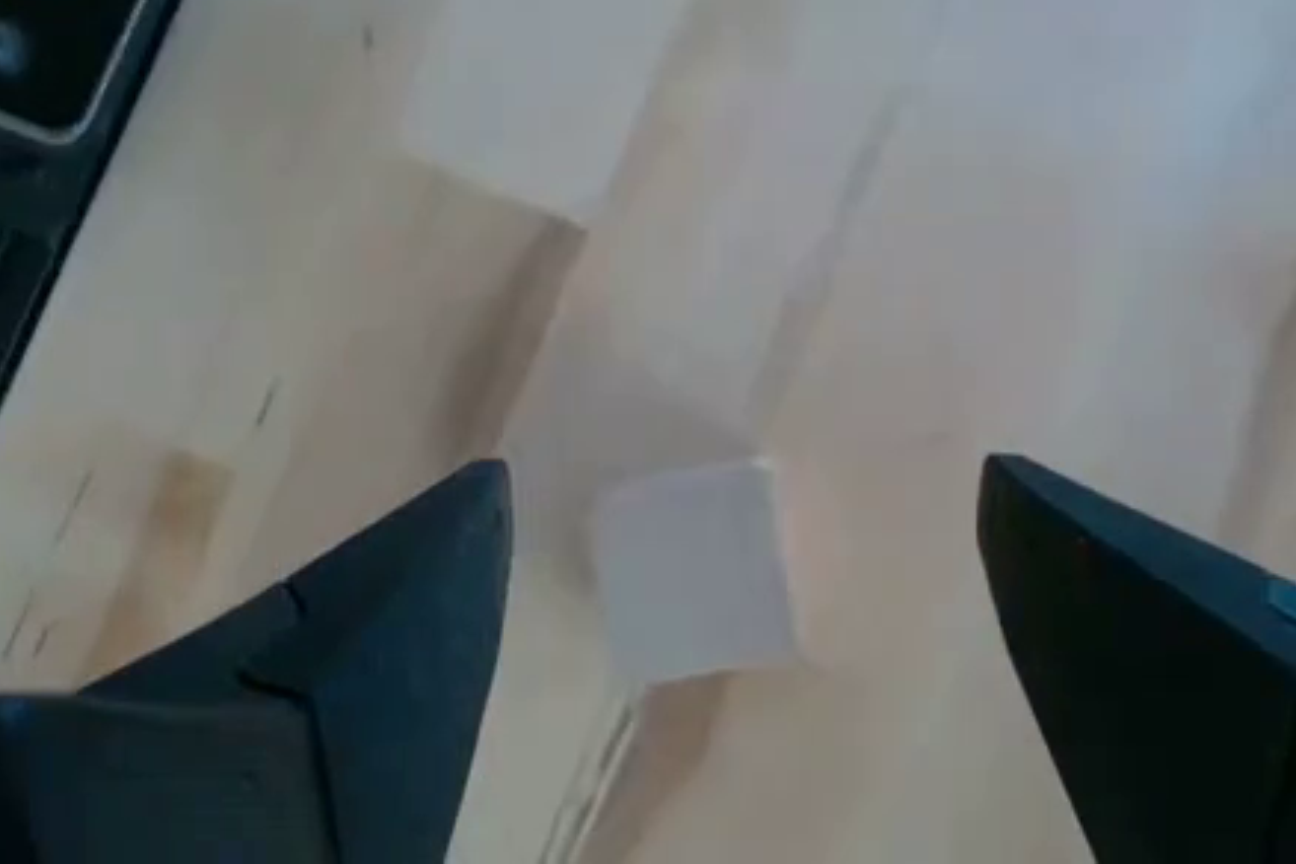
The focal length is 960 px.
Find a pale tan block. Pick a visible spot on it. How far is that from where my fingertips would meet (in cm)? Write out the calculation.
Where the fingertips would meet: at (753, 497), depth ≈ 10.9 cm
Pale tan block: at (690, 572), depth ≈ 17.3 cm
Ahead = object depth - fingertip depth = 17.3 - 10.9 = 6.4 cm
Right of the fingertips ≈ -0.5 cm
Down from the fingertips ≈ 2.5 cm
Total distance = √(ahead² + right² + down²) = √(6.4² + (-0.5)² + 2.5²) = 6.9 cm
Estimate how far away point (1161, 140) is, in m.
0.173
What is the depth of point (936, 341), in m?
0.174
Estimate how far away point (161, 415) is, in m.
0.181
